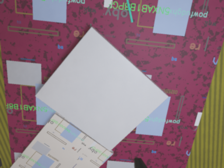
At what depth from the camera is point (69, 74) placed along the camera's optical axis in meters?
0.338

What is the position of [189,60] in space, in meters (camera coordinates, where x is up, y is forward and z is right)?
(0.045, 0.351, 0.148)

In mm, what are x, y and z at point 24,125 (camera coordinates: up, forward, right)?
(-90, 399, -190)

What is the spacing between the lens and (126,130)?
0.376 m

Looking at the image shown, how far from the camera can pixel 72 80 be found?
34.1cm

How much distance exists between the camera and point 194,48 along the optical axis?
0.343 metres

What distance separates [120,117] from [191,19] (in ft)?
0.730

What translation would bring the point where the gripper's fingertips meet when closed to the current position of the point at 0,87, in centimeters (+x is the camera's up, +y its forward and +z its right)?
(4.0, 26.0, -19.8)

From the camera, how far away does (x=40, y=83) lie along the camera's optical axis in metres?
0.367

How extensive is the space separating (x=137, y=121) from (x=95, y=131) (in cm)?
9.0

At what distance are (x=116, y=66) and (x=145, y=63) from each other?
0.060 m

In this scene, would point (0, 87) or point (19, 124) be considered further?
point (19, 124)

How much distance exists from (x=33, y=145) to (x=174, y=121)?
1.022 feet

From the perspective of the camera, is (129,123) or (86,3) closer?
(86,3)

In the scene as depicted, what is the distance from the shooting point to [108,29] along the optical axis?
1.090ft

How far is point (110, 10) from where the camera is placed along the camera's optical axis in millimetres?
322

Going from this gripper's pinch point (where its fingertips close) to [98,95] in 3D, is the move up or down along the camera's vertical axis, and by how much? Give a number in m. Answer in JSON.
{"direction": "up", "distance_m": 0.025}

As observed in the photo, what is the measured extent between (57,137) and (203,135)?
31.9 centimetres

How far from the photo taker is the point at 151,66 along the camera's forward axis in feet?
1.164

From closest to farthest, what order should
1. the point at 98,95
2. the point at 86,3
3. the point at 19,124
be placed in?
the point at 86,3, the point at 98,95, the point at 19,124

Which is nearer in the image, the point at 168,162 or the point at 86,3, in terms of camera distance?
the point at 86,3

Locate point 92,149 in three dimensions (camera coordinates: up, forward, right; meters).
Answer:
(-0.145, 0.407, -0.043)

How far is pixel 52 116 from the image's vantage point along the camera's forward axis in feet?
1.280

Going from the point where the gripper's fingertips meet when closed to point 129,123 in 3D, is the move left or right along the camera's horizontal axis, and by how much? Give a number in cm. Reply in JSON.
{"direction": "right", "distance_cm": 6.2}

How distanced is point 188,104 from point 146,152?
0.476 ft

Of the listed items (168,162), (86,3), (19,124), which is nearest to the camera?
(86,3)

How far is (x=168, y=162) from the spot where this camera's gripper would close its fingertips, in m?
0.383
